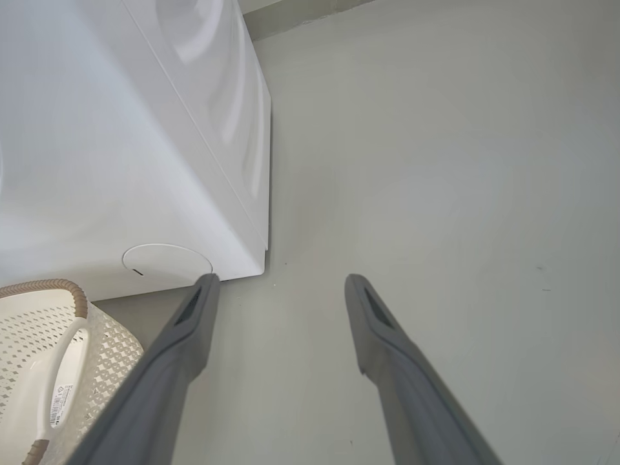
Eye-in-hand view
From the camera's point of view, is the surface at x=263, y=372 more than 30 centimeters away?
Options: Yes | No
Yes

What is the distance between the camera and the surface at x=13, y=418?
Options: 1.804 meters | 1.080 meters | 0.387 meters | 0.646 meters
0.387 meters

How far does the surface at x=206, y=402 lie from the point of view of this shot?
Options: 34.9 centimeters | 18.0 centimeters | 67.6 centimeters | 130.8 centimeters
34.9 centimeters

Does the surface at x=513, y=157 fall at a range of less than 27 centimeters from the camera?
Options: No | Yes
No

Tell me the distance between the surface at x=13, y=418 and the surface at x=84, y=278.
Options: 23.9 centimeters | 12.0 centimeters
23.9 centimeters

